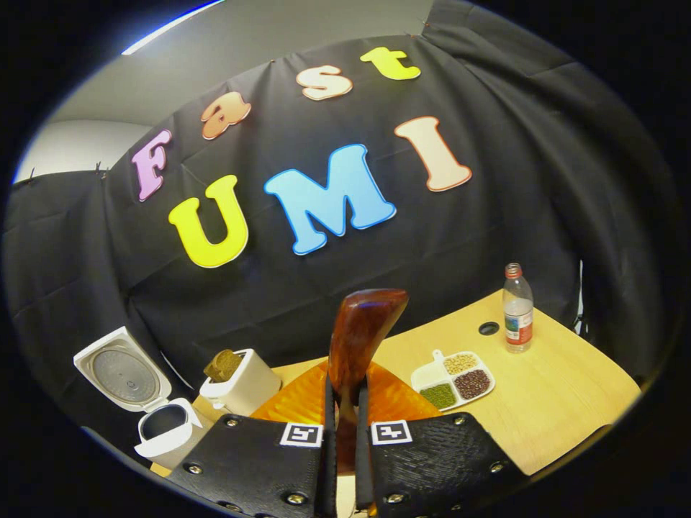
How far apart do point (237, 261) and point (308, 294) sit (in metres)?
0.291

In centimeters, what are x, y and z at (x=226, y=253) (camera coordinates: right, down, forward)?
(-42.7, -2.3, 75.9)

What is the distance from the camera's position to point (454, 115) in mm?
614

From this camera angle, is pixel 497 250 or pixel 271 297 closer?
pixel 497 250

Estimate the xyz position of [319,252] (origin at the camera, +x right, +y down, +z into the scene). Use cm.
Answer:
(-8.5, -2.5, 75.3)

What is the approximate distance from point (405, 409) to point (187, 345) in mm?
1113

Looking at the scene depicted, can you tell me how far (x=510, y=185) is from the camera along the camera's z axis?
1.902 ft

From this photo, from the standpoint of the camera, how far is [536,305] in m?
0.575

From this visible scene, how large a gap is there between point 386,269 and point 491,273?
37.3 centimetres

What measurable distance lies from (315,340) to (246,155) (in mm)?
814

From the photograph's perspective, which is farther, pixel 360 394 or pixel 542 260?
pixel 542 260

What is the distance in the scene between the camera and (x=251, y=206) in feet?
2.427

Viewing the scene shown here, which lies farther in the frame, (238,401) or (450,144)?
(450,144)

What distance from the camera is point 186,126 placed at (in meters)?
0.653

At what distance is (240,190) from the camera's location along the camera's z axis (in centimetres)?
73.0

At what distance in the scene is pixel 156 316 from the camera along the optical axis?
0.784 metres

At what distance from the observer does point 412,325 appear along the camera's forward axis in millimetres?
754

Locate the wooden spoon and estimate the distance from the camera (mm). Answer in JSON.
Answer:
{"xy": [359, 334], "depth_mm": 87}
